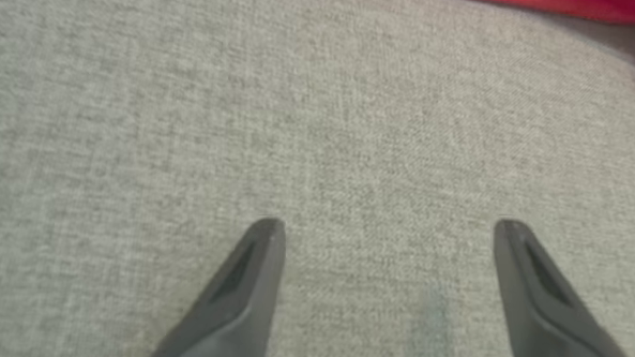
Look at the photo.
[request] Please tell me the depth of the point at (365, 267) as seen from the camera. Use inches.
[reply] approximately 4 in
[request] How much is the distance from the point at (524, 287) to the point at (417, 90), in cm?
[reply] approximately 8 cm
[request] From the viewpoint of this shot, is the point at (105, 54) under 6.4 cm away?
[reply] no
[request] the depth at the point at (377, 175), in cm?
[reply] approximately 13 cm
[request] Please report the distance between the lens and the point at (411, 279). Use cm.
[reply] approximately 11 cm
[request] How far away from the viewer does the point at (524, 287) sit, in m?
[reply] approximately 0.08 m
